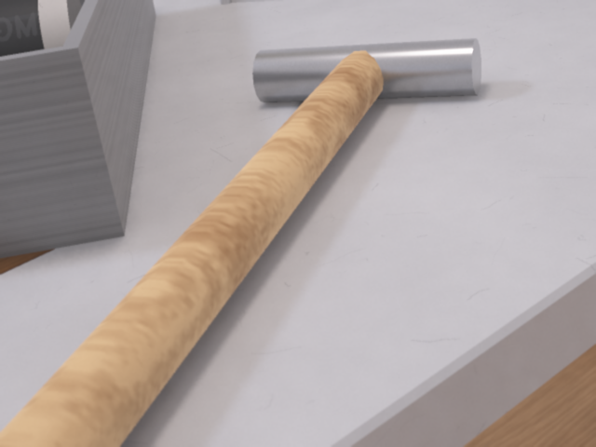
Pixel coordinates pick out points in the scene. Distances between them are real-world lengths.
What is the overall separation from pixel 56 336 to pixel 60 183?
7.3 centimetres

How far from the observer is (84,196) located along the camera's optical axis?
36.7cm

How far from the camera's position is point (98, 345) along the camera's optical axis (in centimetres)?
25.3

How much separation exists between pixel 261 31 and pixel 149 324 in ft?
1.354

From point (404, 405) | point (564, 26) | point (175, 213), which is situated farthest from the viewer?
point (564, 26)

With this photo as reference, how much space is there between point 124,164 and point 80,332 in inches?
4.56

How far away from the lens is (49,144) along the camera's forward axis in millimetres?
357

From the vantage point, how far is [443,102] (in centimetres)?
46.3

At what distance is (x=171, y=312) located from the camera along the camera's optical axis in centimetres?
27.2

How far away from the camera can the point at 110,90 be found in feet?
1.339

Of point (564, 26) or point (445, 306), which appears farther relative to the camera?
point (564, 26)

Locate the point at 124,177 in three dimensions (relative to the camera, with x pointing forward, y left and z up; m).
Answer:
(0.404, 0.072, 0.019)

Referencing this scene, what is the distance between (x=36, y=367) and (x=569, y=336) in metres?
0.164

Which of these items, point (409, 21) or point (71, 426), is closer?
point (71, 426)

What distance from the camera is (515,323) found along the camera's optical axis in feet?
0.925

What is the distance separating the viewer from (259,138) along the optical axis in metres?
0.455

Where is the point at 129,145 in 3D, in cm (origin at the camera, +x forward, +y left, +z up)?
(44.1, 7.6, 3.5)
